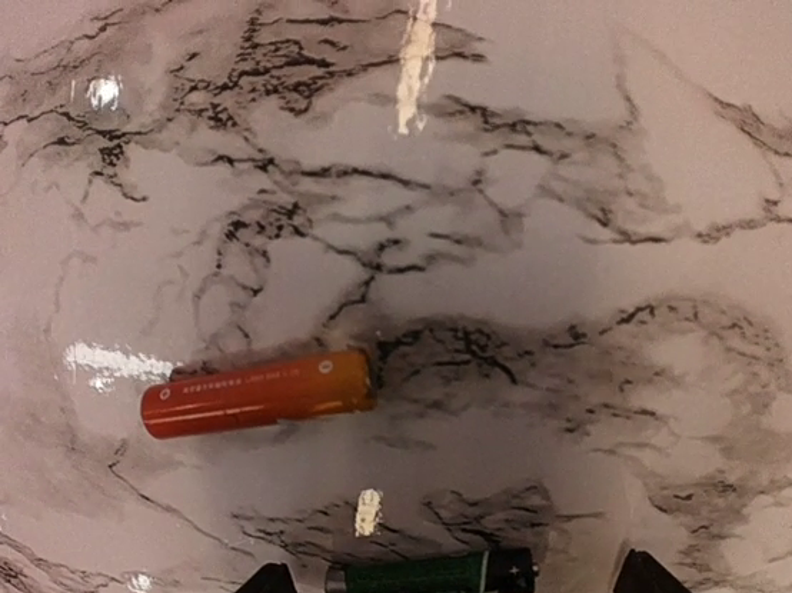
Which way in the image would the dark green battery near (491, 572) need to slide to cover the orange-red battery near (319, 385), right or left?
left
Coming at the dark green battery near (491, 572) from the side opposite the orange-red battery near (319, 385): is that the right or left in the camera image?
right
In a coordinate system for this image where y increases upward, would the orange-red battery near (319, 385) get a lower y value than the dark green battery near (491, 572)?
no
